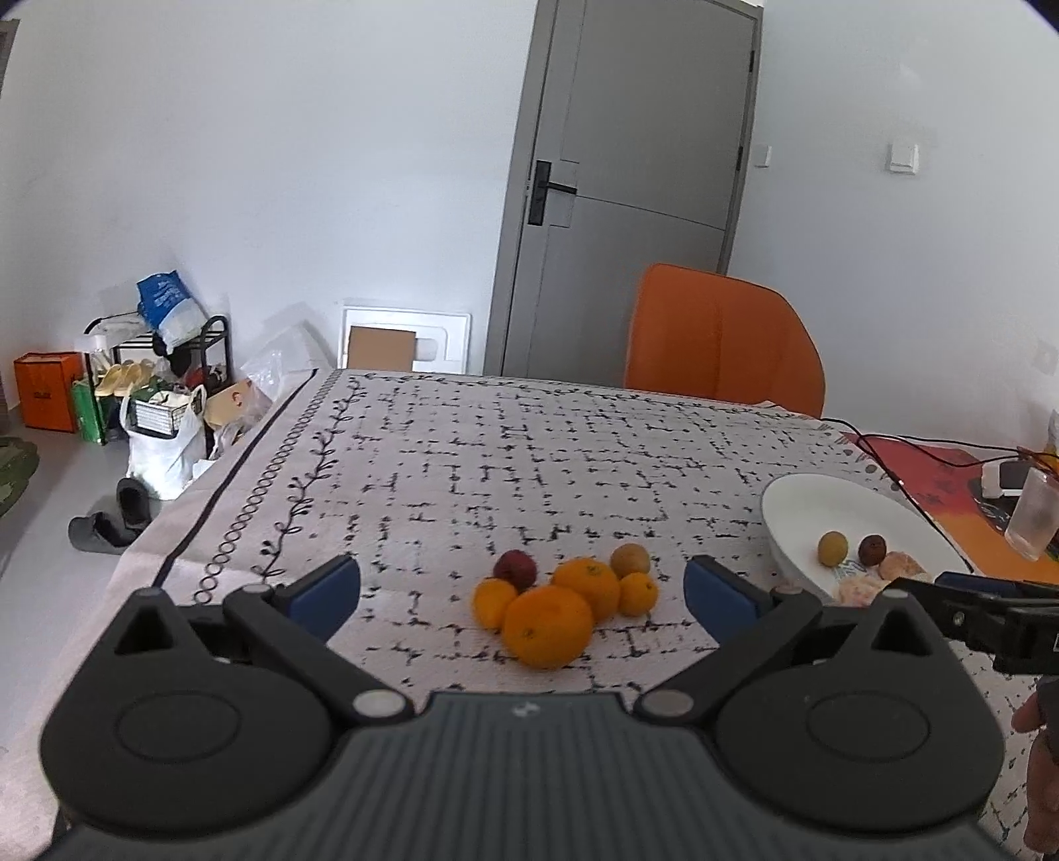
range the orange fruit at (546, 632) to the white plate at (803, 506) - 10 inches
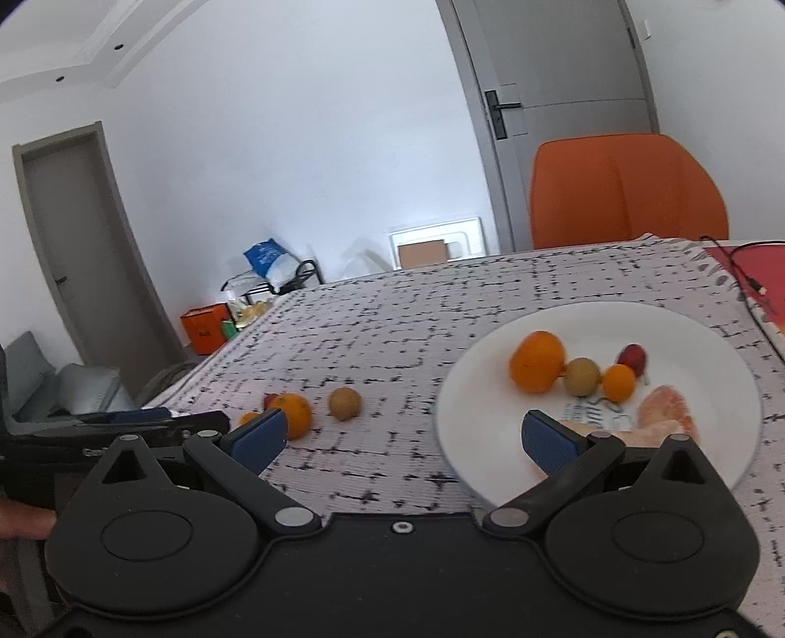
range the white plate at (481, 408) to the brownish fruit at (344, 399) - 4 inches
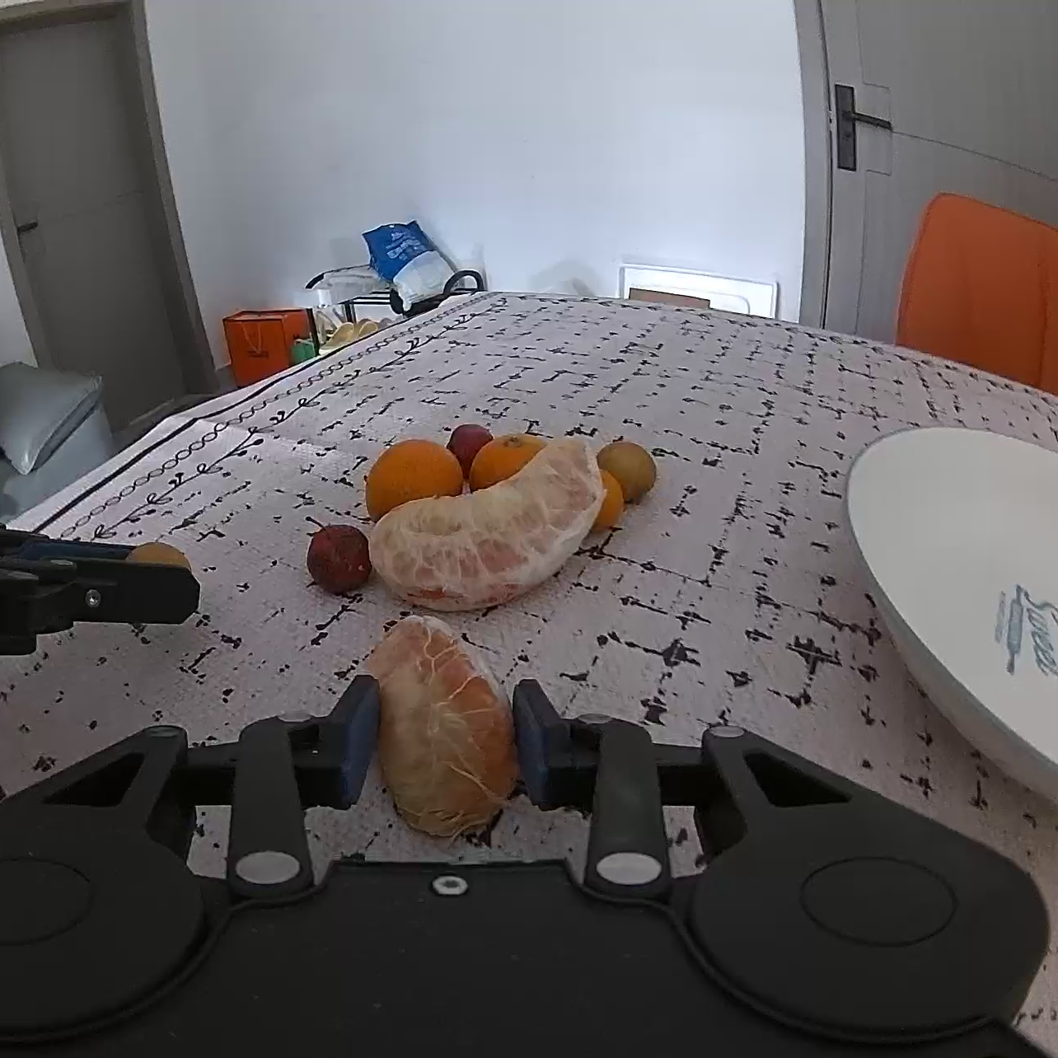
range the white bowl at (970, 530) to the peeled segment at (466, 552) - 8 inches
